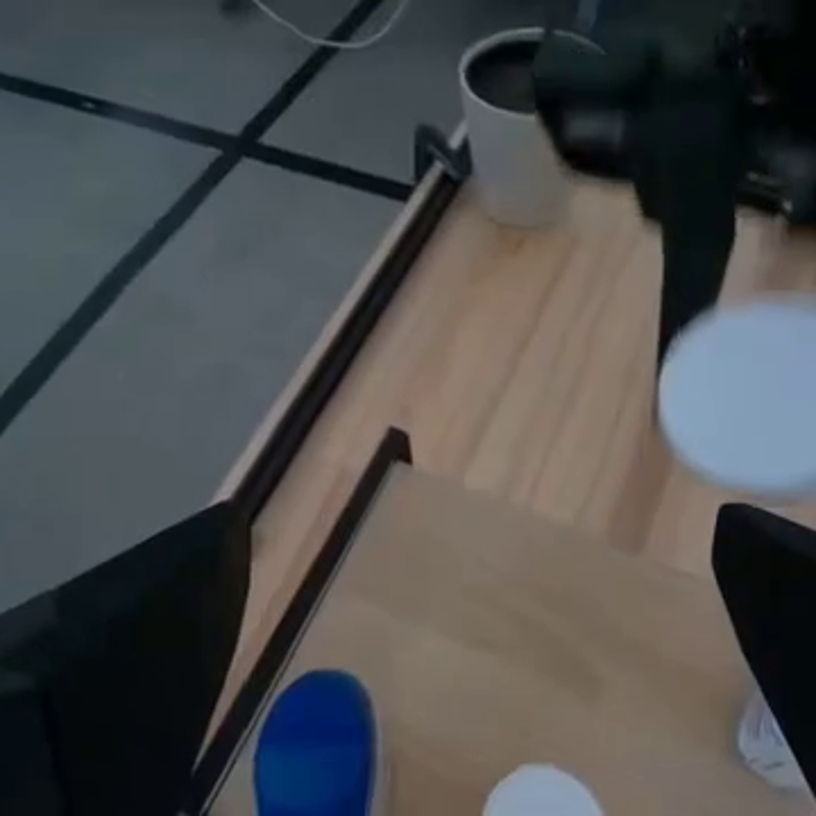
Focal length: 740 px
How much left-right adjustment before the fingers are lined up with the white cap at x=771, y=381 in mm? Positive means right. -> +67
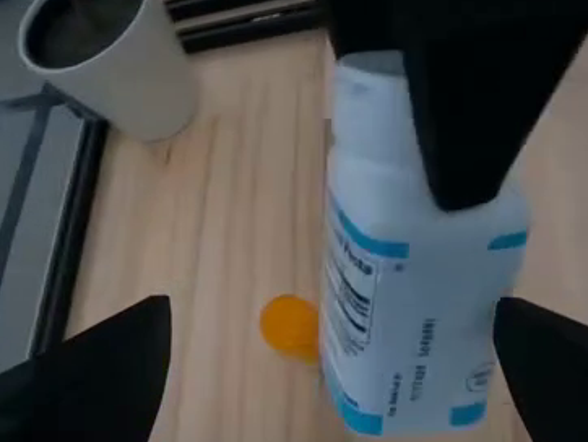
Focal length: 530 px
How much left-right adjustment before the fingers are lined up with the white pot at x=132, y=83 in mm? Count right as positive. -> -158
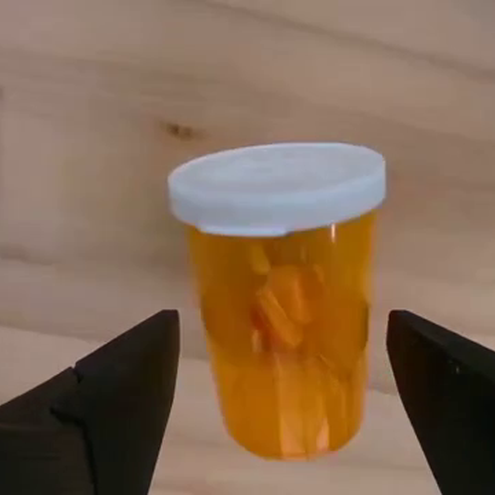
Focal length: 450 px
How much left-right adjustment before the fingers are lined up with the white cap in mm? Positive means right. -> -5
